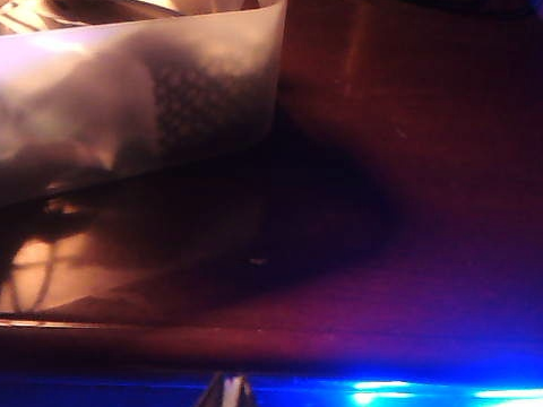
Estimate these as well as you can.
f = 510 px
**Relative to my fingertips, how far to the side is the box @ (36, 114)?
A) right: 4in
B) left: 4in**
B

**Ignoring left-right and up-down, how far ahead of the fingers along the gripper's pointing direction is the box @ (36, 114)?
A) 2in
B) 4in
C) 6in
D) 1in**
C

